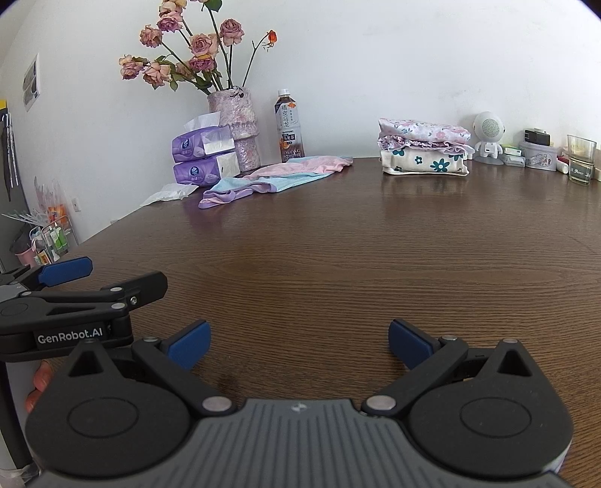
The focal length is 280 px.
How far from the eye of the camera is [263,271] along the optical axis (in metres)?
0.251

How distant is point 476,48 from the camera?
470 mm

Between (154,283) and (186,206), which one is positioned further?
(186,206)

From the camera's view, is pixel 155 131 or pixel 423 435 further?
pixel 155 131

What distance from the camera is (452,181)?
16.84 inches

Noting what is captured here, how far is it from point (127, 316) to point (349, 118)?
2.405 ft

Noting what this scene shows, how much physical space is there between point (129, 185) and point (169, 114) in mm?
415

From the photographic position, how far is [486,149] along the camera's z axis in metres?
0.554

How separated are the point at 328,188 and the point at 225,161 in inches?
11.94

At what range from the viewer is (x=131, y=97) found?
0.861m

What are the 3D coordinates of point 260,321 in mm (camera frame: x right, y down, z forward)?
(-28, 46, 189)

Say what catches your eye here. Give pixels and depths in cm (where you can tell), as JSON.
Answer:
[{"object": "glass", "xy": [582, 160]}, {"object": "loose pastel garment", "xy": [276, 175]}, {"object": "brown table", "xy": [338, 244], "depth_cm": 27.6}, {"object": "small white speaker", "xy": [488, 137], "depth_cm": 53.5}]

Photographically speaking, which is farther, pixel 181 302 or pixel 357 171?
pixel 357 171

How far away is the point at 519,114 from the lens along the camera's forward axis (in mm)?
512

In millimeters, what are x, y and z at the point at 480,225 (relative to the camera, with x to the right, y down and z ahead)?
(205, -34, 271)

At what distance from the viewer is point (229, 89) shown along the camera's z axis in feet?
2.076

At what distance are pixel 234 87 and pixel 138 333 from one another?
2.226 ft

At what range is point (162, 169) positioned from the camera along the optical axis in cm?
97.2
